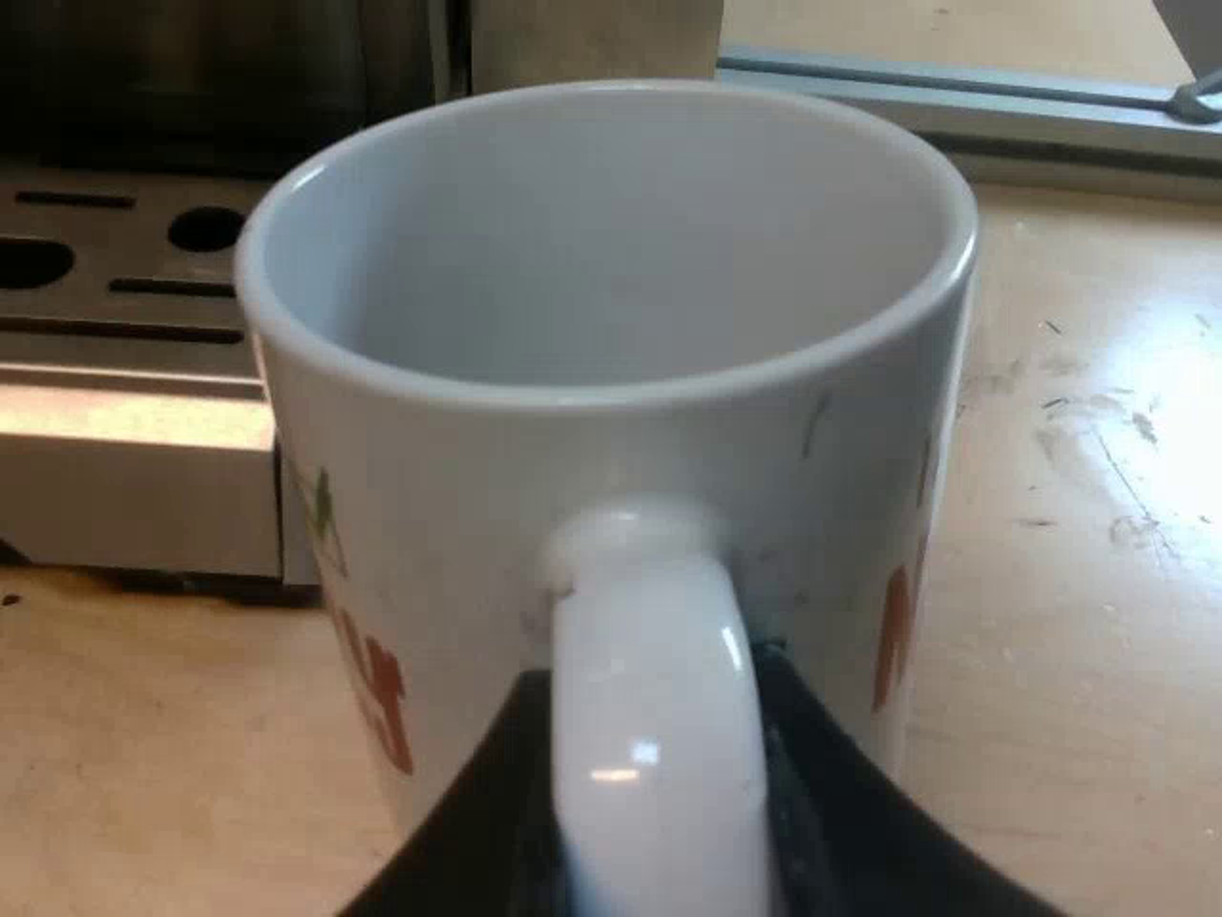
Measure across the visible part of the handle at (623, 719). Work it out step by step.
Actual size ~ 1.6 cm
Edges: (550, 729), (758, 703)
Size in the image = sqrt((758 - 550)**2 + (729 - 703)**2) = 210 px
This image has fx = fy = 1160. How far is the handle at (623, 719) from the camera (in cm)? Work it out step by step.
Distance = focal length * actual size / size in the image = 1160 * 1.6 / 210 = 8.8 cm
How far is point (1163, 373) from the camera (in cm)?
37.0
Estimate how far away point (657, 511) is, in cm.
10.7
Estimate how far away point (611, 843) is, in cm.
8.1
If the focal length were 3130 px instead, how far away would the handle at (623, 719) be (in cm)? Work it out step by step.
Distance = focal length * actual size / size in the image = 3130 * 1.6 / 210 = 23.8 cm
